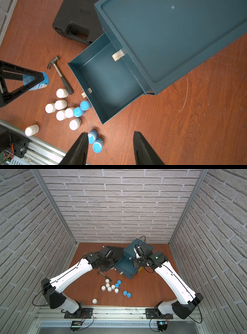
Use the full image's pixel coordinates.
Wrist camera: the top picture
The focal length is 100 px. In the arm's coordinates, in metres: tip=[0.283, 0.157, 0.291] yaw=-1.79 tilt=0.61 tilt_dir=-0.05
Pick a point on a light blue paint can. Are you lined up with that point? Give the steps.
Light blue paint can: at (44, 80)
Spot straight below the gripper: (121, 107)
Gap right in the picture ≈ -0.161 m
Gap up in the picture ≈ 0.069 m
Picture right, in the arm's axes = (cos(yaw), sin(yaw)) = (cos(-1.79), sin(-1.79)) = (-0.217, -0.976)
Picture up, in the arm's axes = (-sin(yaw), cos(yaw)) = (0.976, -0.217)
Move = gap right * picture right + gap up * picture up = -0.161 * (-0.217, -0.976) + 0.069 * (0.976, -0.217) = (0.102, 0.142) m
Target = tip + move = (0.283, 0.157) + (0.102, 0.142) = (0.385, 0.299) m
Length of the move = sqrt(0.102^2 + 0.142^2) = 0.175 m
Lined up (within 0.02 m)? 0.175 >= 0.02, so no
